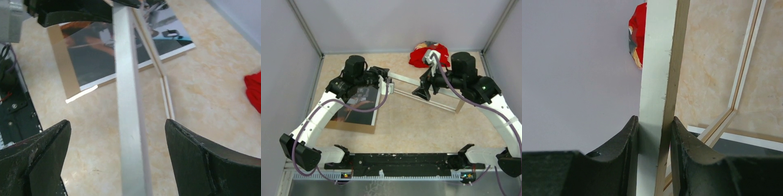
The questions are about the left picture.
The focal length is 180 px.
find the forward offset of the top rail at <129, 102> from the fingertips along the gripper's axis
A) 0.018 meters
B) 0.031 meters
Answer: B) 0.031 meters
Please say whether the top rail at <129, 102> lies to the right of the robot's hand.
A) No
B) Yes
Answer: B) Yes
